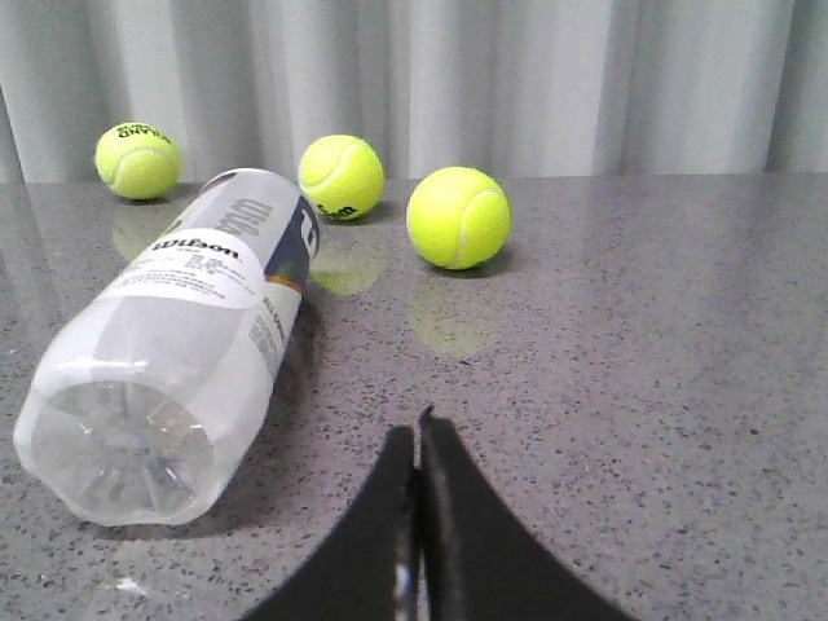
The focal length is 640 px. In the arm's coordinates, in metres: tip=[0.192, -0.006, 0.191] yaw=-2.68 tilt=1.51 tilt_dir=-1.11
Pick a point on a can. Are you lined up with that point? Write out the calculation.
Can: pixel (183, 342)
Where the gripper would land if lowered vertically: below the picture
Gap right in the picture: about -0.078 m
Gap up in the picture: about 0.091 m
Picture right, in the arm's axes = (cos(yaw), sin(yaw)) = (cos(-2.68), sin(-2.68)) = (-0.895, -0.445)
Picture up, in the arm's axes = (-sin(yaw), cos(yaw)) = (0.445, -0.895)
Move = gap right * picture right + gap up * picture up = -0.078 * (-0.895, -0.445) + 0.091 * (0.445, -0.895) = (0.110, -0.047) m
New position = tip + move = (0.192, -0.006) + (0.110, -0.047) = (0.302, -0.053) m
Distance to move = sqrt(0.110^2 + (-0.047)^2) = 0.120 m
Lined up (within 0.02 m)? 0.120 >= 0.02, so no
